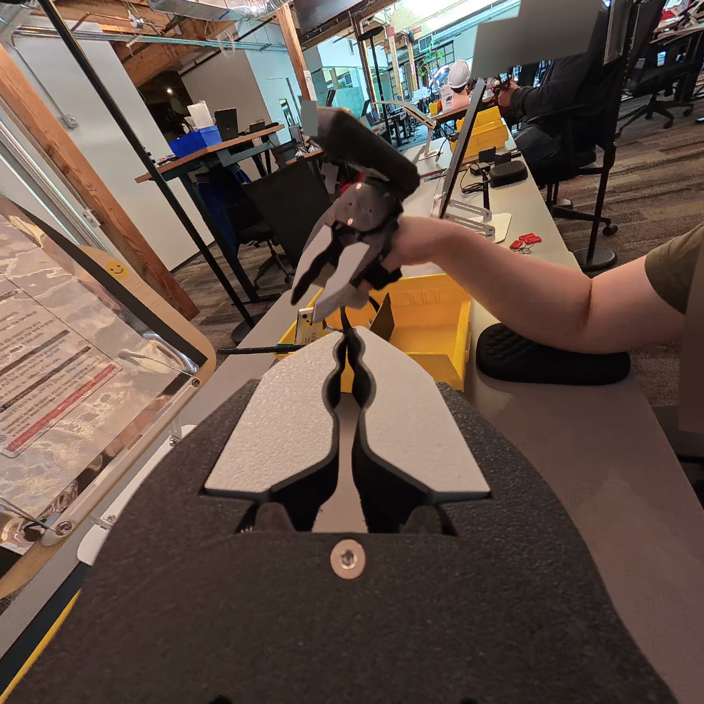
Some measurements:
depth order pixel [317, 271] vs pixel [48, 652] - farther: pixel [317, 271]
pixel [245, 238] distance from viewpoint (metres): 2.8
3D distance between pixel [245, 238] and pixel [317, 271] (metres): 2.9
